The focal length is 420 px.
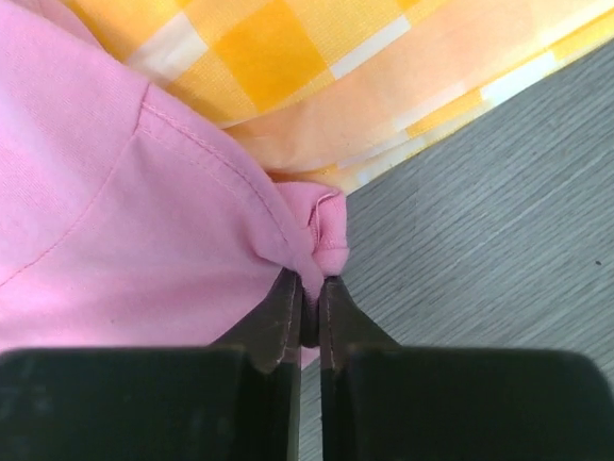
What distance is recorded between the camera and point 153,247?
14.5 cm

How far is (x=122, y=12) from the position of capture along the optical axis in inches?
5.40

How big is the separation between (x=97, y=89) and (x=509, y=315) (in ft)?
0.528

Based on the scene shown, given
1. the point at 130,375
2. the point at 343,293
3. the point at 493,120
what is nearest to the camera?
the point at 130,375

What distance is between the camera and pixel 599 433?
1.18 inches

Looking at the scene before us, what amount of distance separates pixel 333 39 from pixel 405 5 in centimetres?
2.4

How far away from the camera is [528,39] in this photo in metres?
0.128

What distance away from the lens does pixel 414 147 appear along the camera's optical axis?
14.1cm

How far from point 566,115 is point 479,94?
32mm

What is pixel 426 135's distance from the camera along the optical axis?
0.139 meters

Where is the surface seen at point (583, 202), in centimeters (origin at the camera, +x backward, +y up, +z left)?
(-14.2, 1.0, -9.7)

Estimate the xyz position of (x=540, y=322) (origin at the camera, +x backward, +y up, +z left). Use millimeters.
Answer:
(-150, -34, -86)

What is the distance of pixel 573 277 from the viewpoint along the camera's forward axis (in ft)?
0.480

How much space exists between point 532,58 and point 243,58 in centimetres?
9.2

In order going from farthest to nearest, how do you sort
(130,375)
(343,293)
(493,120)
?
(493,120) → (343,293) → (130,375)

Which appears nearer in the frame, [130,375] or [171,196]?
[130,375]

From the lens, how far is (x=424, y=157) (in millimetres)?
143

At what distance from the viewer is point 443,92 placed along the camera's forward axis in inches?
5.22

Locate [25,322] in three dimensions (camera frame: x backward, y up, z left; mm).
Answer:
(-156, -34, 105)

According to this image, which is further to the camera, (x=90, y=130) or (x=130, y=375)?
(x=90, y=130)

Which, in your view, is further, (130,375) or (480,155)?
(480,155)

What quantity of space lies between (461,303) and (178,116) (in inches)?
4.62
